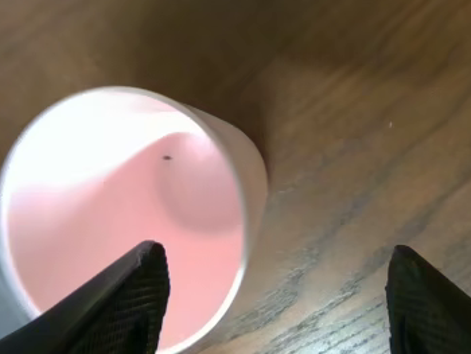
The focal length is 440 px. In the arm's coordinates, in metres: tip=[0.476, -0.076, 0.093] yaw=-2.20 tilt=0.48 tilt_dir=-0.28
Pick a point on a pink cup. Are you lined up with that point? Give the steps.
Pink cup: pixel (131, 170)
Where the gripper would land: (312, 202)
Offset right in the image ≈ -0.079 m
Offset up in the image ≈ 0.015 m
Image right, in the arm's axes = (cos(yaw), sin(yaw)) = (cos(-2.20), sin(-2.20)) = (-0.589, -0.808)
Image up, in the arm's axes = (-sin(yaw), cos(yaw)) = (0.808, -0.589)
Move = offset right × image right + offset up × image up = -0.079 × (-0.589, -0.808) + 0.015 × (0.808, -0.589) = (0.059, 0.055) m
Target = tip + move = (0.476, -0.076) + (0.059, 0.055) = (0.535, -0.021) m
Length of the move = √(0.059² + 0.055²) = 0.081 m
Lined up (within 0.02 m)? 0.081 ≥ 0.02, so no
